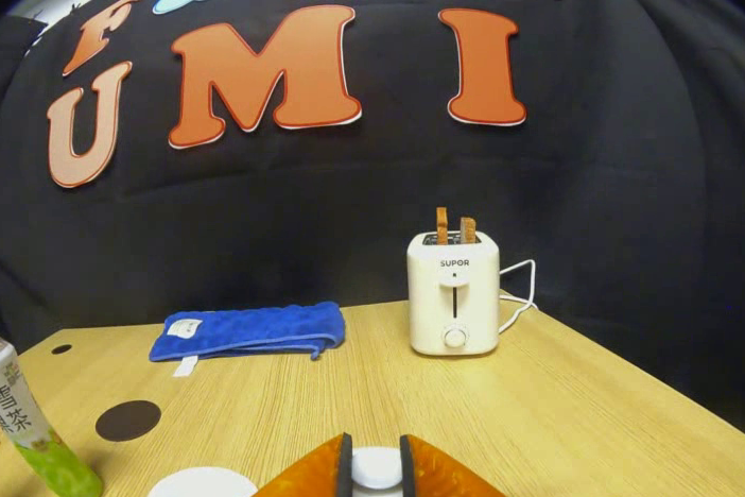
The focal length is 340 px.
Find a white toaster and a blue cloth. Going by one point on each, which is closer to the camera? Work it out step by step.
White toaster: at (450, 271), depth ~ 41.6 cm
Blue cloth: at (271, 329), depth ~ 53.8 cm
Compare the depths: 41.6 < 53.8
Closer: white toaster
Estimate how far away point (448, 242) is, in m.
0.549
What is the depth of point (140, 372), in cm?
44.0
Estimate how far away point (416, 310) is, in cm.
45.7
